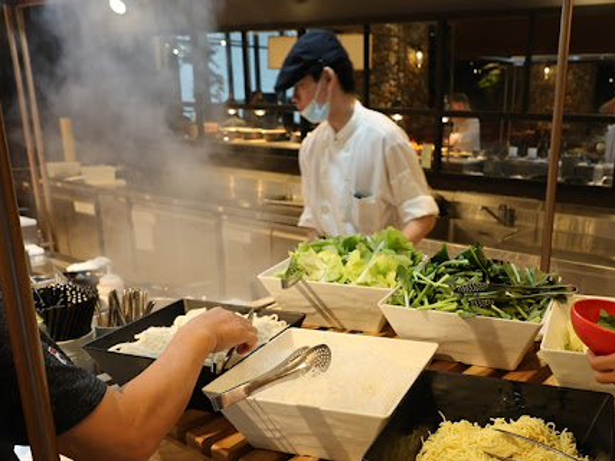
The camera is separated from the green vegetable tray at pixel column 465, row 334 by 1.5 m.
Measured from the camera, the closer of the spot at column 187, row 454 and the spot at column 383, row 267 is the spot at column 187, row 454.
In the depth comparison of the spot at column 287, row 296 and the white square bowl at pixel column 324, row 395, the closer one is the white square bowl at pixel column 324, row 395.
